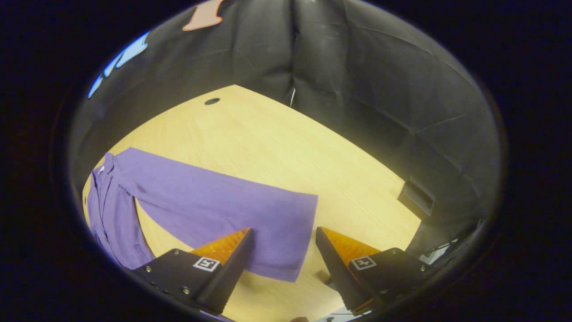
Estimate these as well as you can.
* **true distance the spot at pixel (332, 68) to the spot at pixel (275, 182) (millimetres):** 462
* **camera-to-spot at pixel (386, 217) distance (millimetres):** 152
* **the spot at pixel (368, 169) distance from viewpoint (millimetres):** 211
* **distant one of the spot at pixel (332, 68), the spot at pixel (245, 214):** spot at pixel (332, 68)
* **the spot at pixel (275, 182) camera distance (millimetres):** 195
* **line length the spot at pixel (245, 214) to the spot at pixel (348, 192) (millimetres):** 139
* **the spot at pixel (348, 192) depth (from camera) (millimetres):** 181
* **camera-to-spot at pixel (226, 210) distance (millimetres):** 161
